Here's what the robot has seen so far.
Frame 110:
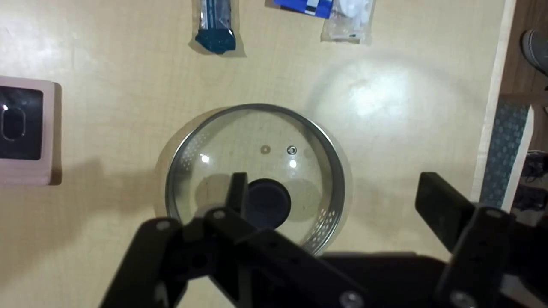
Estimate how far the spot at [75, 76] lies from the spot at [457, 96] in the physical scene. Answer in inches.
18.3 in
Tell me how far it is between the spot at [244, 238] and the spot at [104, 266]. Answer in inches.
14.0 in
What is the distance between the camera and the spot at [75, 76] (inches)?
13.4 in
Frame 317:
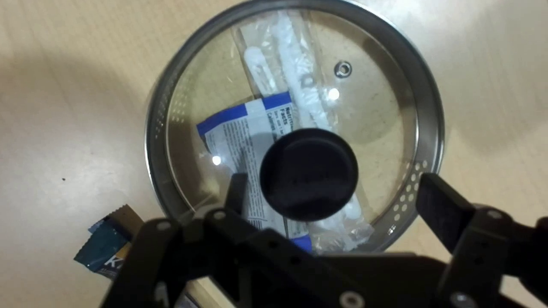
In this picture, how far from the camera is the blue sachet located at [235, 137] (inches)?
8.8 in
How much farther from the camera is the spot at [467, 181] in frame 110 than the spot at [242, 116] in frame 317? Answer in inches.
8.4 in
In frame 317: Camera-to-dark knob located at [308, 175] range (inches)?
6.7 in
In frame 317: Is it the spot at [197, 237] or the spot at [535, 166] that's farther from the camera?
the spot at [535, 166]
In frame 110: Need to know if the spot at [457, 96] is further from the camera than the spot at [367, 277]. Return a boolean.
true
